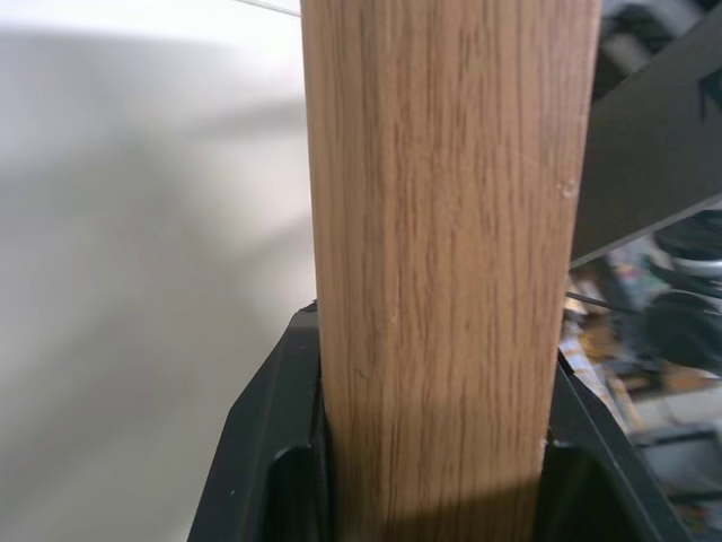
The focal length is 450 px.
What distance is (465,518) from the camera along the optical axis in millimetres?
63

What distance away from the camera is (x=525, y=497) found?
63 millimetres

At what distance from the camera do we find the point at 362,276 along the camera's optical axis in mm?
58

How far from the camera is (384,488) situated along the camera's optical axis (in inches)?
2.45

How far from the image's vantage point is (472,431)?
6.0cm

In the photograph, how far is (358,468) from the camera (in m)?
0.063

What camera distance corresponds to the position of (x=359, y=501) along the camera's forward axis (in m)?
0.065

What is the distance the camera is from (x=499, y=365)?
0.194 feet

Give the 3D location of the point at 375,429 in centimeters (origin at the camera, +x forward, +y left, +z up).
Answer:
(6.0, -0.2, -2.1)

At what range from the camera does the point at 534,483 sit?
62 mm

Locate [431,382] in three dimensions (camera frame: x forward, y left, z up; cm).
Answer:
(5.9, -0.9, -1.4)

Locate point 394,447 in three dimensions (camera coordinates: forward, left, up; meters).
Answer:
(0.060, -0.005, -0.024)

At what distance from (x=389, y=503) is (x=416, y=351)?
0.023 m

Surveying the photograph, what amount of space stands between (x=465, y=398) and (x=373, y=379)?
0.012m
